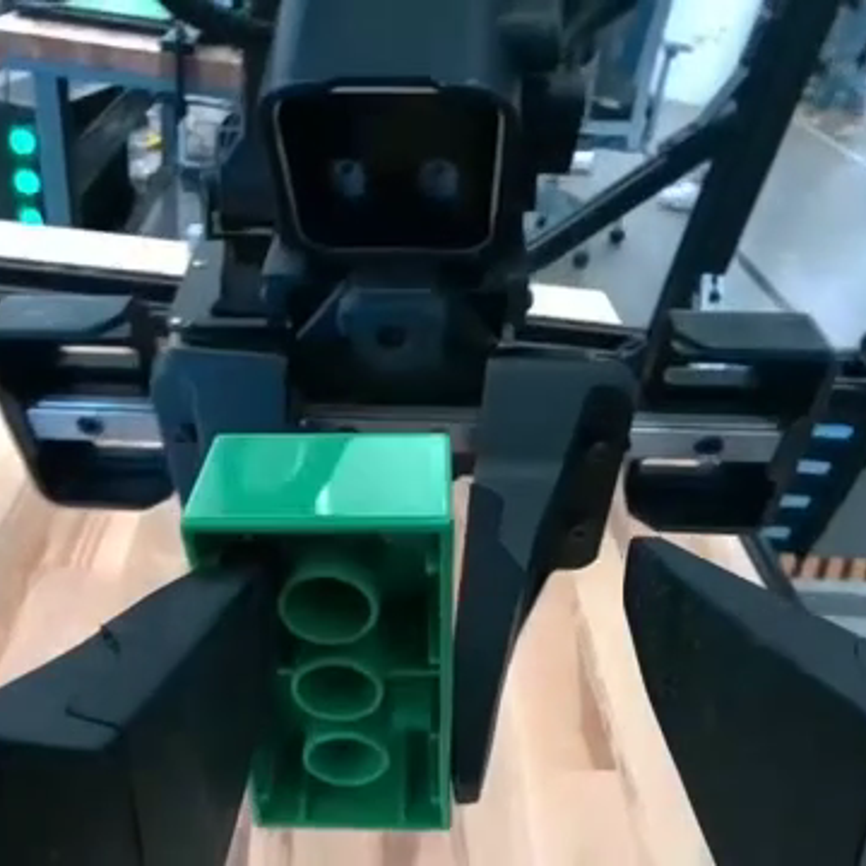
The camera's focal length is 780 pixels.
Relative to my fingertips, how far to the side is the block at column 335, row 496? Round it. Should be 2 cm to the left.
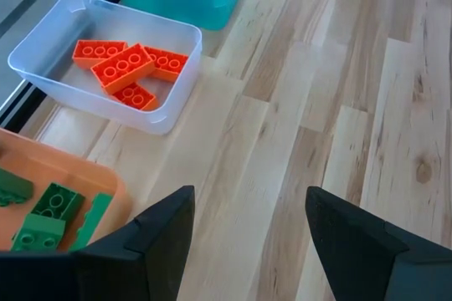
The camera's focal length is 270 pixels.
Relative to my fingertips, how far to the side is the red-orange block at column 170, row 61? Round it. Should be 9 cm to the left.
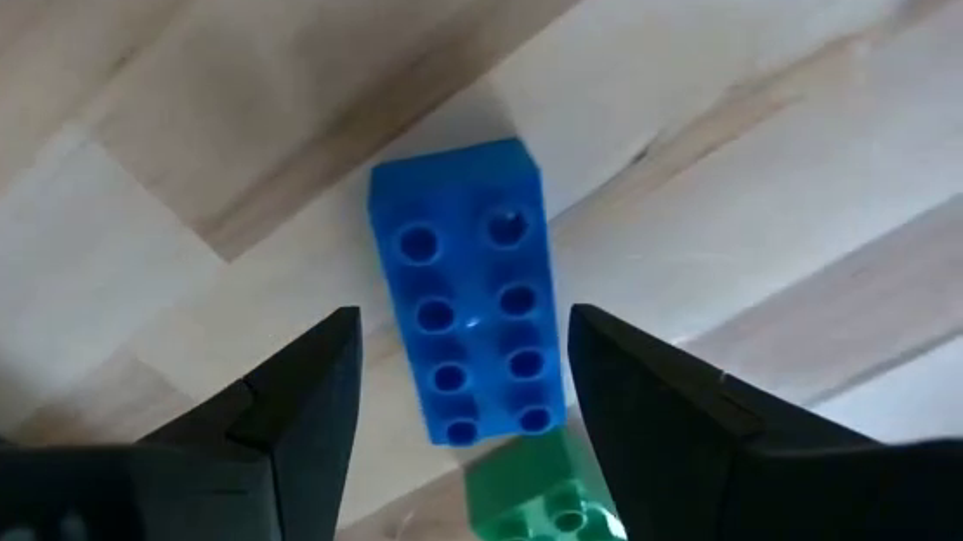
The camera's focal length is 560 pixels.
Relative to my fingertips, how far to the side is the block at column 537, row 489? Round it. Should be 2 cm to the right.
